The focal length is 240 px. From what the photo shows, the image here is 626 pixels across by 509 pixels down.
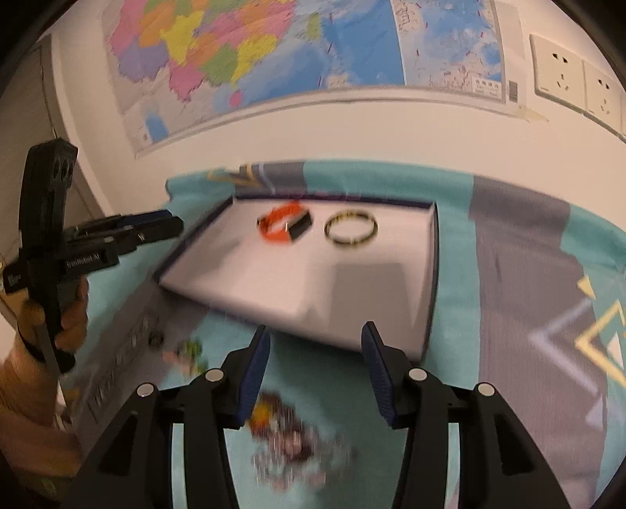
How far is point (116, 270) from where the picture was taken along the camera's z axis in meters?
0.339

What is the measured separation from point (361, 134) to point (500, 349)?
0.310 metres

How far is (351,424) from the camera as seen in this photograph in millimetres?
135

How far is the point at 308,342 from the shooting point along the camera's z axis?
186 mm

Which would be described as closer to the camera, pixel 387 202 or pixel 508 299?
pixel 508 299

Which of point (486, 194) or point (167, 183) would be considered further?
point (167, 183)

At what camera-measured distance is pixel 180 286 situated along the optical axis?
26.5cm

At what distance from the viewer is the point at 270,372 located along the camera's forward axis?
0.570 ft

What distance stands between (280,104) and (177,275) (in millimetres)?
294

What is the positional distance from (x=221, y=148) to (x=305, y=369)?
17.46 inches

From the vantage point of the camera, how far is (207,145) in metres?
0.421

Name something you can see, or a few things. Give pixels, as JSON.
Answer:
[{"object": "tray", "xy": [429, 290]}, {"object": "bangle", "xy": [351, 230]}, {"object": "watch", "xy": [284, 221]}]

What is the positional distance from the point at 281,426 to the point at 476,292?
0.197 meters

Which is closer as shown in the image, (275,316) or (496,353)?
(496,353)

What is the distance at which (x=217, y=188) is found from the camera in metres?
0.462

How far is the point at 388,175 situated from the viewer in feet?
0.997

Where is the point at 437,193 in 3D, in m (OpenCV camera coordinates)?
(0.165, -0.104, 0.283)

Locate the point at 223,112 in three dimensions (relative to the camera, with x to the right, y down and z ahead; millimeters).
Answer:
(-168, -293, 350)
